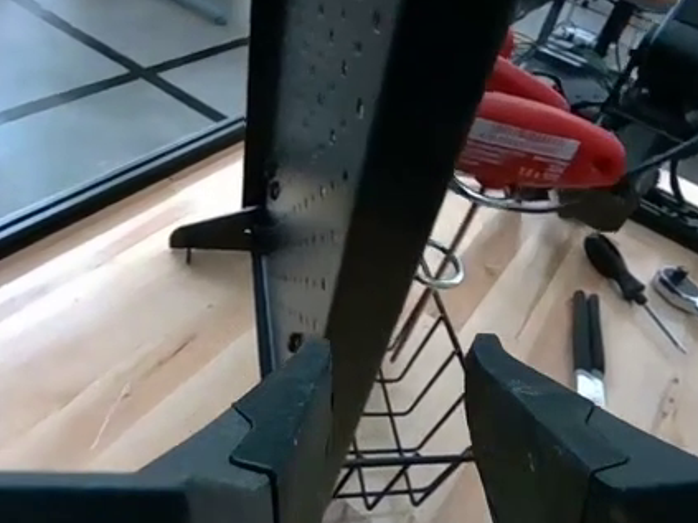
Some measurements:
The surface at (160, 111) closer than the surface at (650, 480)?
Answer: nope
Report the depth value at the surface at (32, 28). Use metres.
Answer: approx. 2.35 m
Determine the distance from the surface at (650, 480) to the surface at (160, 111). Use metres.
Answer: approx. 2.25 m
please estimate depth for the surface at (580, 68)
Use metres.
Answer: approx. 2.66 m
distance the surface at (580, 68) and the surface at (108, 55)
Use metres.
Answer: approx. 2.22 m
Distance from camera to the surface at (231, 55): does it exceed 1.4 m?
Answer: yep
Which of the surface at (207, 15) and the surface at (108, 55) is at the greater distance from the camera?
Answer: the surface at (207, 15)
